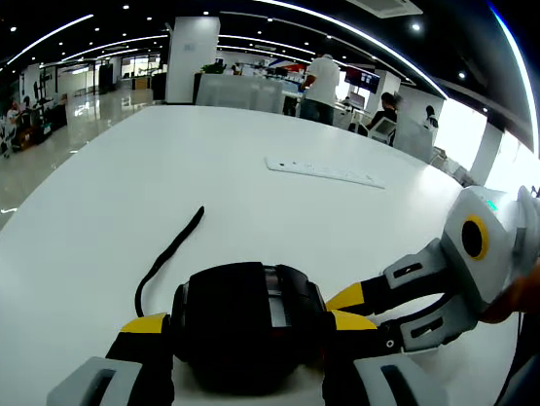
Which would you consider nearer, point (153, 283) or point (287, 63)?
point (153, 283)

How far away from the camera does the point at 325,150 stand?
56.2cm

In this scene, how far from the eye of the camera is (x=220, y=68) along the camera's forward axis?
314.2 cm

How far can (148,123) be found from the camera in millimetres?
500

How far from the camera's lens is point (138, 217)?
207 mm

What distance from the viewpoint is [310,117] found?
295.9cm

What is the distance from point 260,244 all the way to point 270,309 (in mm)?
146

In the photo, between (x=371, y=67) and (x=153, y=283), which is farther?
(x=371, y=67)

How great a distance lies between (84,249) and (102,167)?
197 millimetres

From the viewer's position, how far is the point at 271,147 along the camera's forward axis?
0.479 metres

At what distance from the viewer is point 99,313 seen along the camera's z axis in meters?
0.107

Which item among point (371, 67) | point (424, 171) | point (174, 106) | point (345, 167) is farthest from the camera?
point (371, 67)

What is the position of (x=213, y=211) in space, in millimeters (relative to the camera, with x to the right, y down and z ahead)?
(-69, 11, 247)

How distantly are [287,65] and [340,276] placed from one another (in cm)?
642.7

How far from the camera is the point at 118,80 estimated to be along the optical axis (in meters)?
3.692

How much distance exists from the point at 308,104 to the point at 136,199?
3.131m

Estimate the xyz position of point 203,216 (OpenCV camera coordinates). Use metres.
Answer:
(-0.078, 0.016, 0.236)

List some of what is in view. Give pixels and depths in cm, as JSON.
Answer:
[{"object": "black tape measure", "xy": [250, 303], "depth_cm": 7.4}]
